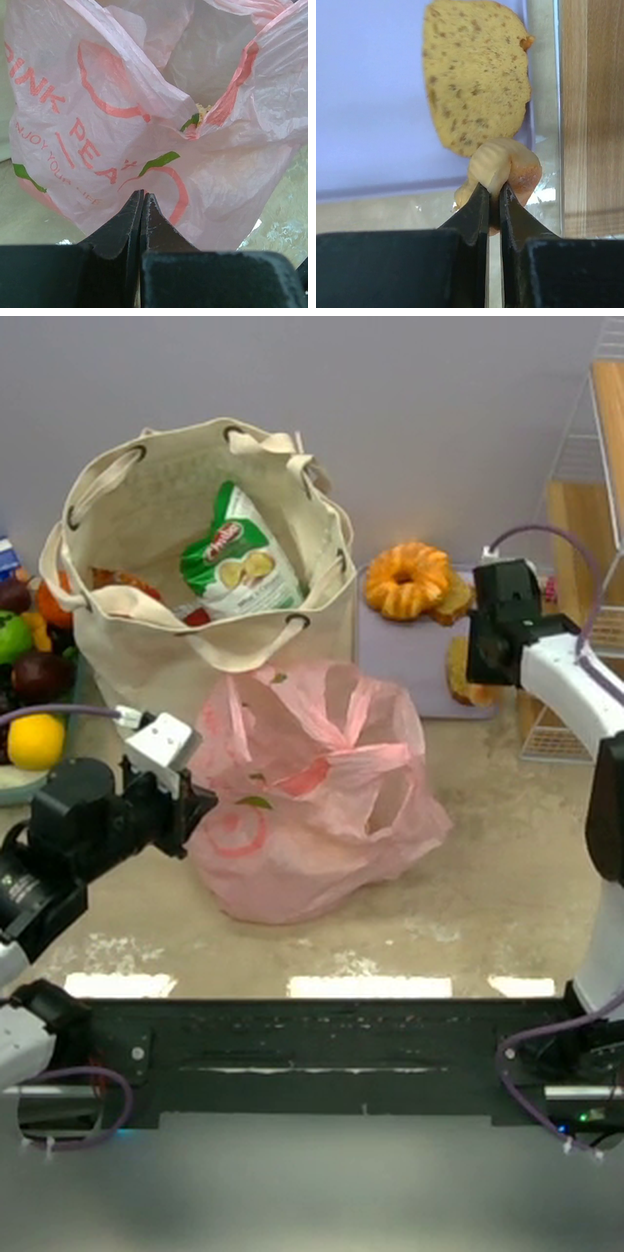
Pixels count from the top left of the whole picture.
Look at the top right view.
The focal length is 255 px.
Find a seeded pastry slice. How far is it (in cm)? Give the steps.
Position in the image: (477, 75)
Edges: (424, 75), (528, 81)
Size in pixels = √((528 − 424)² + (81 − 75)²) = 104 px
Actual size ≈ 7.7 cm
Depth = focal length × actual size / size in pixels = 255 × 7.7 / 104 = 18.9 cm
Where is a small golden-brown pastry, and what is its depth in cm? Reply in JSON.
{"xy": [508, 164], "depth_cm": 13.7}
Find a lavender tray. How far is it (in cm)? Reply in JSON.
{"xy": [350, 95], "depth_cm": 20.1}
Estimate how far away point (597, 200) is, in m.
0.224
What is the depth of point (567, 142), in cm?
21.4
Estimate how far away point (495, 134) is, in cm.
19.3
